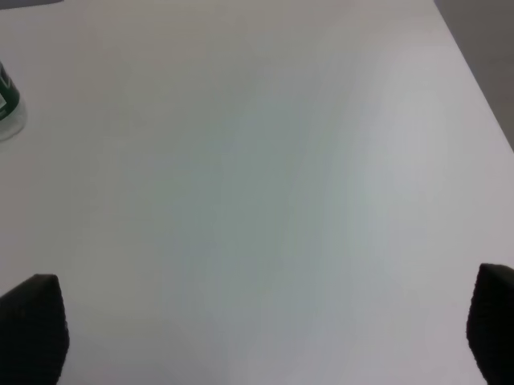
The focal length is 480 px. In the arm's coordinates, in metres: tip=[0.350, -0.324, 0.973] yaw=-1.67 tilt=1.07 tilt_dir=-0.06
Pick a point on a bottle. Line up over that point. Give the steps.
Bottle: at (13, 112)
Spot straight below the gripper: below the picture
Gap right in the picture ≈ -0.249 m
Gap up in the picture ≈ 0.306 m
Picture right, in the arm's axes = (cos(yaw), sin(yaw)) = (cos(-1.67), sin(-1.67)) = (-0.099, -0.995)
Picture up, in the arm's axes = (-sin(yaw), cos(yaw)) = (0.995, -0.099)
Move = gap right × picture right + gap up × picture up = -0.249 × (-0.099, -0.995) + 0.306 × (0.995, -0.099) = (0.329, 0.217) m
Goal = tip + move = (0.350, -0.324) + (0.329, 0.217) = (0.679, -0.107) m
Distance to move = √(0.329² + 0.217²) = 0.394 m
Already lined up (within 0.02 m)? 0.394 ≥ 0.02, so no
